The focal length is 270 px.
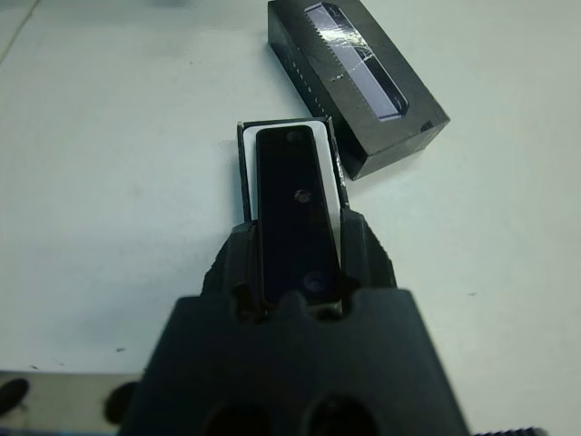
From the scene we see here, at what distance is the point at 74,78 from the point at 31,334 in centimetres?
14.3

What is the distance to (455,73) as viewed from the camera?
0.587 ft

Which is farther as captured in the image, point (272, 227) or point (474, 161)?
point (474, 161)

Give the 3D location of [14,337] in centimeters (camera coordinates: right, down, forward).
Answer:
(-12.8, 4.7, 11.5)

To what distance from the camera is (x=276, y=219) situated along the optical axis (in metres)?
0.108

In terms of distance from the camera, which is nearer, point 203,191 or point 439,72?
point 203,191

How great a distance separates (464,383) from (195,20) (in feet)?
0.855

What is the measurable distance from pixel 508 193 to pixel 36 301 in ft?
0.826

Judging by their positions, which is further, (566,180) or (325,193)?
(566,180)

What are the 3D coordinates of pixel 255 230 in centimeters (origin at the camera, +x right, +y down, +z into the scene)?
(-1.7, -0.1, 10.3)

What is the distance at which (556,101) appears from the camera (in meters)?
0.180

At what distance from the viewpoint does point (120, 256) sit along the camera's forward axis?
129mm

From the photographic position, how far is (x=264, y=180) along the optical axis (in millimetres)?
115

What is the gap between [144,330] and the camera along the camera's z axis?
12.1 cm

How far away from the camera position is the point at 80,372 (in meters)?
0.114

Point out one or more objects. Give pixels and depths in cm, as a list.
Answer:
- box (247, 162): 12.0 cm

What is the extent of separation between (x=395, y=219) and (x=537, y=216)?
0.282 ft

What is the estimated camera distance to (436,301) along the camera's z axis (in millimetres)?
137
